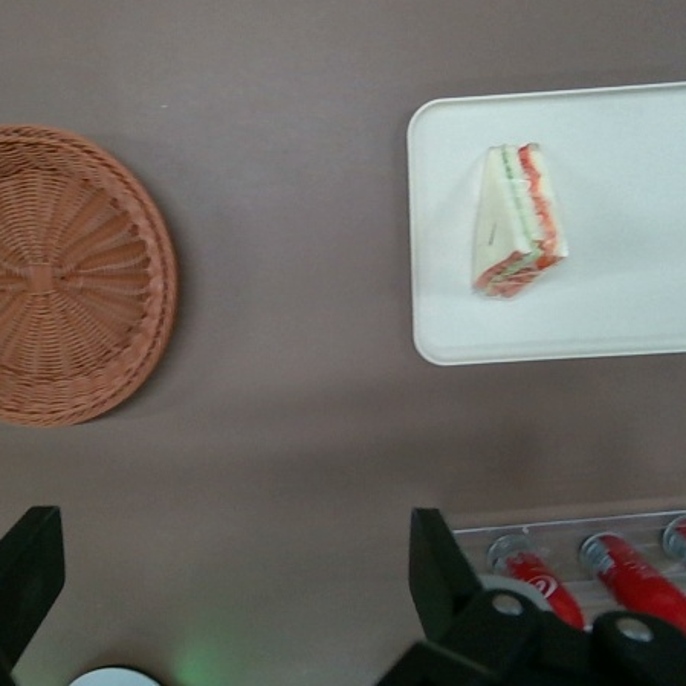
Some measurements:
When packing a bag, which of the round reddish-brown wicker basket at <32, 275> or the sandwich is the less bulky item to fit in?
The sandwich.

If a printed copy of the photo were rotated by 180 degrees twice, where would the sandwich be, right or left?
Right.

